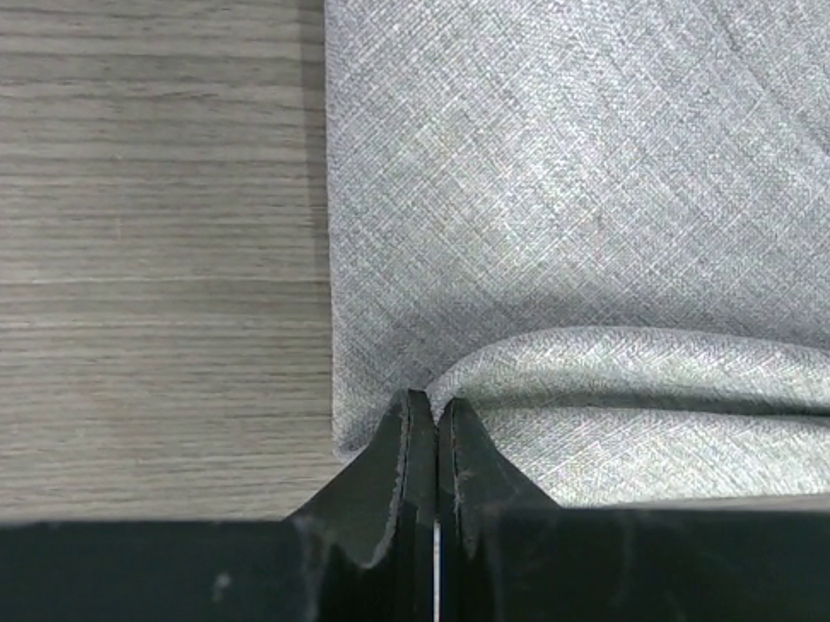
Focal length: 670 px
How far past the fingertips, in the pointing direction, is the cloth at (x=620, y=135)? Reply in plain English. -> About 4.7 centimeters.
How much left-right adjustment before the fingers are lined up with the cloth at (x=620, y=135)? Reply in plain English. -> It comes to 4.2 centimeters right.
